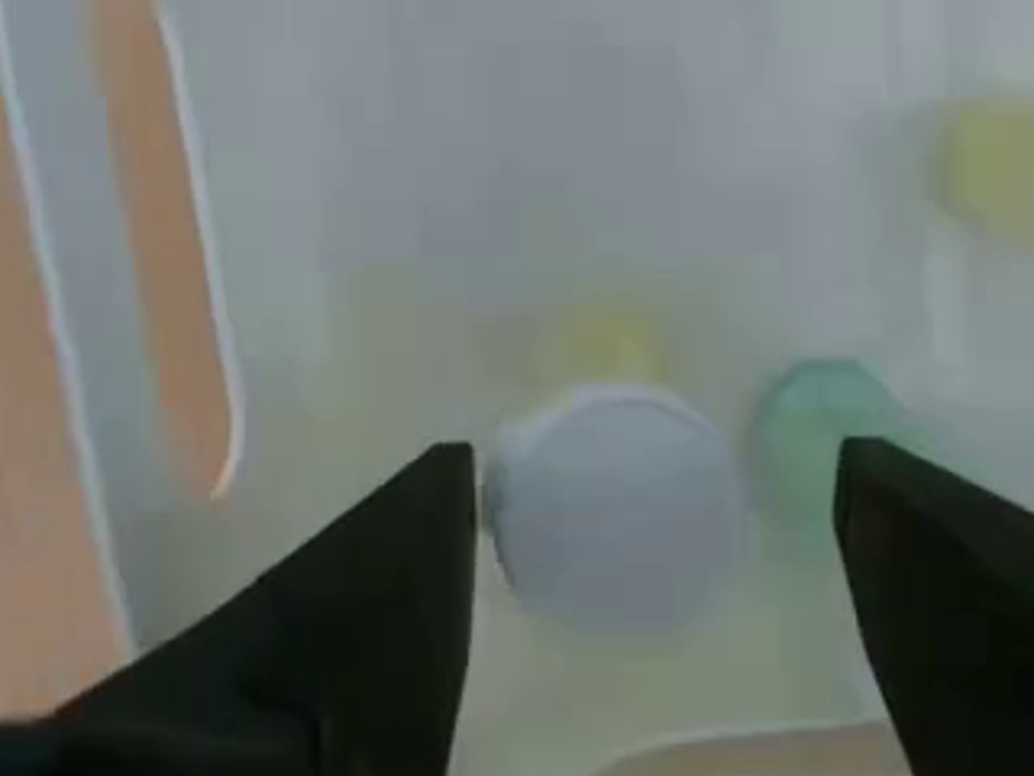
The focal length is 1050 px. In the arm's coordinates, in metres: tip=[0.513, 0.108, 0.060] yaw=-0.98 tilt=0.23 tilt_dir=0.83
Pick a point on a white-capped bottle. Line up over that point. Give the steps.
White-capped bottle: pixel (612, 506)
Spot straight below the gripper: (671, 497)
Gap right in the picture ≈ -0.006 m
Gap up in the picture ≈ 0.002 m
Picture right, in the arm's axes = (cos(yaw), sin(yaw)) = (cos(-0.98), sin(-0.98)) = (0.557, -0.830)
Picture up, in the arm's axes = (-sin(yaw), cos(yaw)) = (0.830, 0.557)
Move = gap right · picture right + gap up · picture up = -0.006 · (0.557, -0.830) + 0.002 · (0.830, 0.557) = (-0.002, 0.006) m
Target = tip + move = (0.513, 0.108) + (-0.002, 0.006) = (0.511, 0.114) m
Distance to move = √((-0.002)² + 0.006²) = 0.006 m
Lined up before moving (within 0.02 m)? 0.006 < 0.02, so yes
